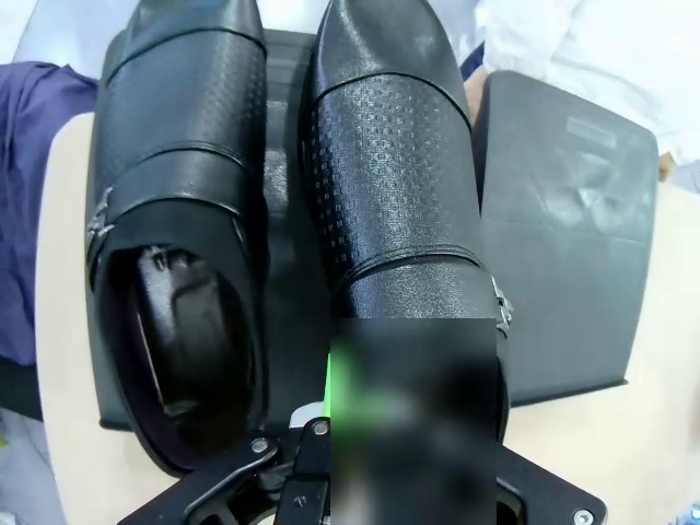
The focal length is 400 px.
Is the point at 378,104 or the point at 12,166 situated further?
the point at 12,166

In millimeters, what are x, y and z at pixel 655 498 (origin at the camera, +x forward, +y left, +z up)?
(417, -482, -363)

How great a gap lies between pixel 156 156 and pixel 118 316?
0.071 meters

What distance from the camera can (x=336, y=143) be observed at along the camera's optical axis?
0.144 meters

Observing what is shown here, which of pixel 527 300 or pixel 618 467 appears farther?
pixel 618 467

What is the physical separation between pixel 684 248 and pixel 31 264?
101.7 centimetres

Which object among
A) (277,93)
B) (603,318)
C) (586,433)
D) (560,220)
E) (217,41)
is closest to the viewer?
(217,41)

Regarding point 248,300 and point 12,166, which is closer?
point 248,300

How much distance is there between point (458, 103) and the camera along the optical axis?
157mm

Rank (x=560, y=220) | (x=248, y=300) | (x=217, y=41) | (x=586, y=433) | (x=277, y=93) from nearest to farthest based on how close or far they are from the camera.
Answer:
(x=248, y=300) → (x=217, y=41) → (x=277, y=93) → (x=560, y=220) → (x=586, y=433)

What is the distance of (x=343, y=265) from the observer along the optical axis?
13.5cm

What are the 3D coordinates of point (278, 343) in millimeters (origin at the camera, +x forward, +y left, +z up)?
(224, 42, -43)

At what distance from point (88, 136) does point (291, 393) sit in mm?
273

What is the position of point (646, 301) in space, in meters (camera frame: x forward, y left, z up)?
(0.422, -0.389, -0.043)

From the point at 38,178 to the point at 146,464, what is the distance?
384 millimetres

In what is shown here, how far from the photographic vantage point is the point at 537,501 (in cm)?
7.0

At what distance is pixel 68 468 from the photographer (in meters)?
0.252

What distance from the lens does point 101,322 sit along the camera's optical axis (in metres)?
0.139

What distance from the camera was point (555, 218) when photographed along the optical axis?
268mm

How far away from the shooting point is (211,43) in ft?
0.507

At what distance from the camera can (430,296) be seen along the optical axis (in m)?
0.121

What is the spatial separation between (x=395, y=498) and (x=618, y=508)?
0.559 m

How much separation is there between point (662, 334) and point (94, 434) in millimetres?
668
